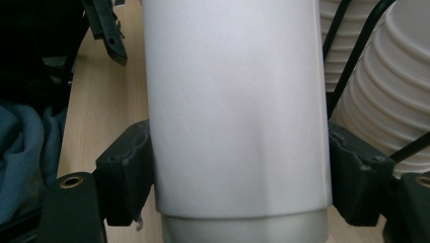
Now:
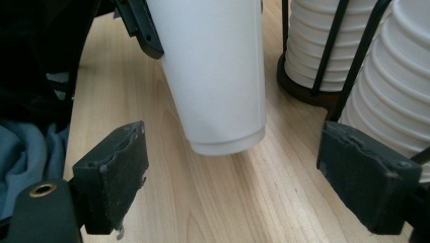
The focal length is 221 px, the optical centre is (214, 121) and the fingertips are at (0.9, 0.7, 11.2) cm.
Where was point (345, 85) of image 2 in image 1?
[337, 87]
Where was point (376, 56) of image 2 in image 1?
[368, 61]
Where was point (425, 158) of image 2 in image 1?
[403, 155]
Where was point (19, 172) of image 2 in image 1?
[17, 152]
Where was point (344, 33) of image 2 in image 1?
[340, 38]
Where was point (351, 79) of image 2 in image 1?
[343, 81]
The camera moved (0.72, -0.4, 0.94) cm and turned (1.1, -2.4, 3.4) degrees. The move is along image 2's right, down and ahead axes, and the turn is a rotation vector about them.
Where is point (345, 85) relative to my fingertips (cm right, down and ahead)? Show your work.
Same point in image 1: (337, 87)
Lens distortion: small
Corrected for the turn = (337, 87) rotated by (-1.1, 2.4, -3.4) degrees = (347, 83)
Shift in x = 347 - 345 = 2 px, too small to triangulate
Estimated depth: about 17.9 cm
Right of the camera = (x - centre x) * depth / focal length = (345 - 214) * 17.9 / 221 = 10.6 cm
Down from the camera = (y - centre y) * depth / focal length = (85 - 121) * 17.9 / 221 = -2.9 cm
From the fingertips = (right, down, depth) - fingertips = (10.6, -2.9, 17.9) - (0.9, 0.7, 11.2) = (9.7, -3.6, 6.7) cm
Between the fingers? no
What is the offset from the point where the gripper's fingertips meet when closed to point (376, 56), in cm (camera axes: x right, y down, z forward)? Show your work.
Same point in image 1: (368, 61)
Lens distortion: small
Corrected for the turn = (368, 61) rotated by (-1.1, 2.4, -3.4) degrees = (377, 54)
Shift in y = 54 - 56 = -2 px, too small to triangulate
Estimated depth: about 13.4 cm
Right of the camera = (x - centre x) * depth / focal length = (376 - 214) * 13.4 / 221 = 9.8 cm
Down from the camera = (y - centre y) * depth / focal length = (56 - 121) * 13.4 / 221 = -3.9 cm
From the fingertips = (right, down, depth) - fingertips = (9.8, -3.9, 13.4) - (0.9, 0.7, 11.2) = (8.9, -4.6, 2.2) cm
Between the fingers? no
